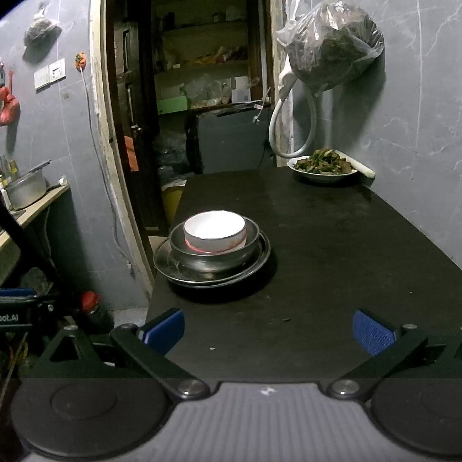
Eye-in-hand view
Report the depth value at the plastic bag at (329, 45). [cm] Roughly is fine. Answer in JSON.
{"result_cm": 46}
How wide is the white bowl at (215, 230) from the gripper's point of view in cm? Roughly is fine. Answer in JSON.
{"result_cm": 8}
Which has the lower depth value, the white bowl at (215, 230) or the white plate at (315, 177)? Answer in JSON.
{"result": "white bowl"}
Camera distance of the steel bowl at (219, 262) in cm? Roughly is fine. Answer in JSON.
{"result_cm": 33}
